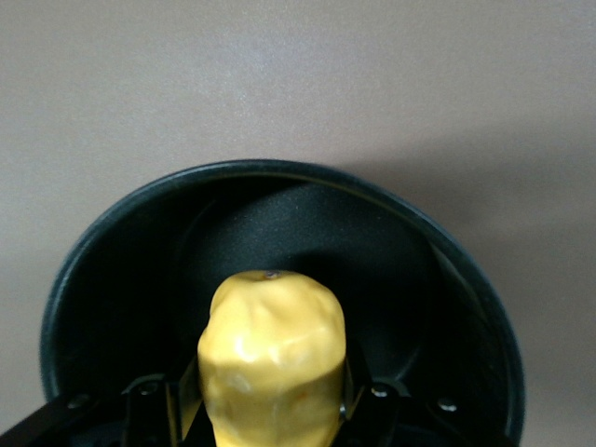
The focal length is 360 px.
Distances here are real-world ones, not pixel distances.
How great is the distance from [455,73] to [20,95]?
233 millimetres

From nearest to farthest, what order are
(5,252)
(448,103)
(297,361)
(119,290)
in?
(297,361) < (119,290) < (448,103) < (5,252)

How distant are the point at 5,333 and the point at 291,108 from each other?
0.778ft

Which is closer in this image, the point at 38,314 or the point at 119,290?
the point at 119,290

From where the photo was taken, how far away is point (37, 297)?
0.747 feet

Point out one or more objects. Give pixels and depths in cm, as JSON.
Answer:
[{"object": "potato", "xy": [272, 358], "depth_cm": 12.6}]

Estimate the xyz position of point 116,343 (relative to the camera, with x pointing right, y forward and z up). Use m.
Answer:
(-0.080, 0.157, -0.052)

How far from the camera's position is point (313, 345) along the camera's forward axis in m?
0.130

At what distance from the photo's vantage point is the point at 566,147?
0.172m

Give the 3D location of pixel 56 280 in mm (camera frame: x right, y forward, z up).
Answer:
(-84, 123, -19)

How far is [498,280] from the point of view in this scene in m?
0.190

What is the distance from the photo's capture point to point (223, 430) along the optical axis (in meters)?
0.130

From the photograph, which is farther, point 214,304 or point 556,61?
point 556,61

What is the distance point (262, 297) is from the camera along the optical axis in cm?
13.4

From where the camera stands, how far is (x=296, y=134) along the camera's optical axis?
7.35 inches

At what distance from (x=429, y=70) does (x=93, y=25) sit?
0.174 metres

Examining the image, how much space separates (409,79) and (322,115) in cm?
4.5

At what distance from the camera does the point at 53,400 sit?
0.351 ft
